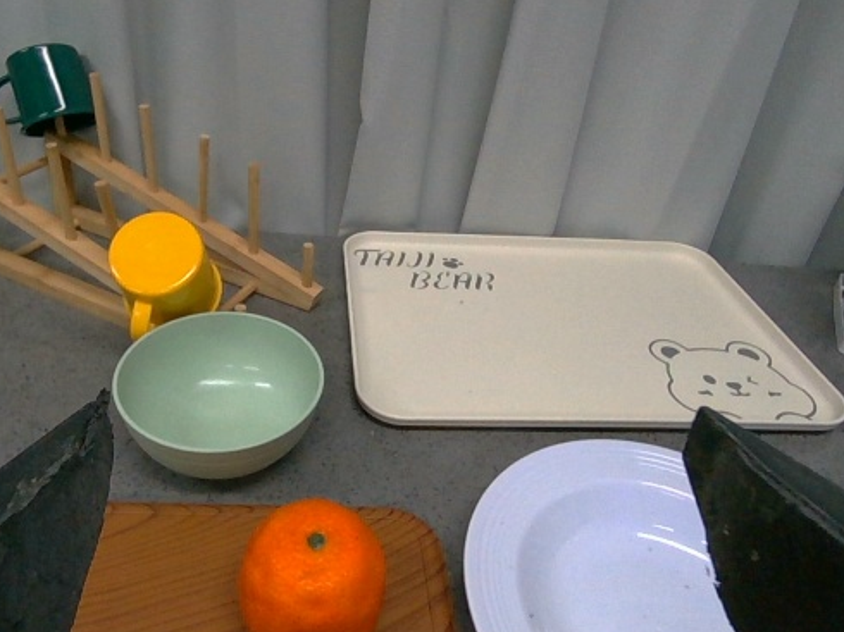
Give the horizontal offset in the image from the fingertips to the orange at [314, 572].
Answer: Left 0.017 m.
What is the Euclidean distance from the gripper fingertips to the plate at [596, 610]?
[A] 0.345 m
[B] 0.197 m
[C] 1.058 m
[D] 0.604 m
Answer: [A]
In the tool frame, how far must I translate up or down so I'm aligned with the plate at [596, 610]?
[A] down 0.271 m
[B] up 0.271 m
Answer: [A]
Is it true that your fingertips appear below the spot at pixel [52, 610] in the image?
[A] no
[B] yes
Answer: [A]
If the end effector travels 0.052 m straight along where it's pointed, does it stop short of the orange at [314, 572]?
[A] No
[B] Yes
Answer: [B]
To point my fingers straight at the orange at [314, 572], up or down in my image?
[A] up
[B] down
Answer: [B]
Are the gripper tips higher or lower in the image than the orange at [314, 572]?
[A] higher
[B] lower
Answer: [A]
